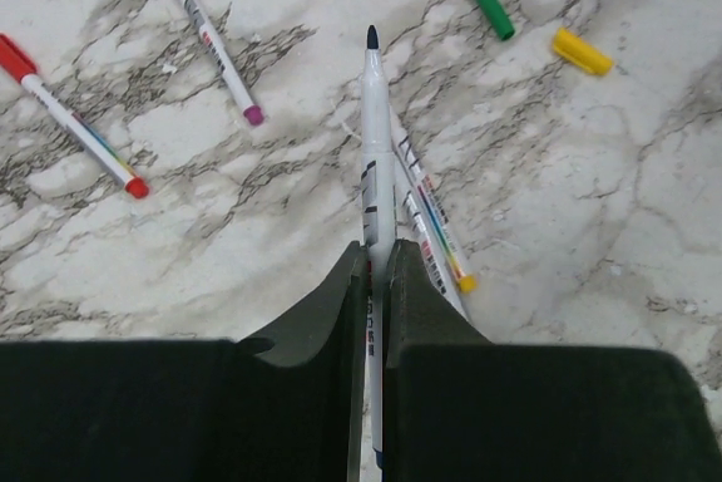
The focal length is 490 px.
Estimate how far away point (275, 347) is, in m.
0.073
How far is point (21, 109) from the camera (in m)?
0.282
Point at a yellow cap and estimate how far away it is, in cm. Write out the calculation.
Location: (567, 44)
Opposite edges: (554, 37), (608, 71)
Apparent size = sqrt((608 - 554)^2 + (71 - 37)^2) = 64 px
Actual size: about 4.0 cm
Depth = focal length * actual size / apparent size = 490 * 4.0 / 64 = 30.6 cm
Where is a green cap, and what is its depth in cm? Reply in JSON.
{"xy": [489, 3], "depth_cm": 31.5}
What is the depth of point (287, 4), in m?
0.316
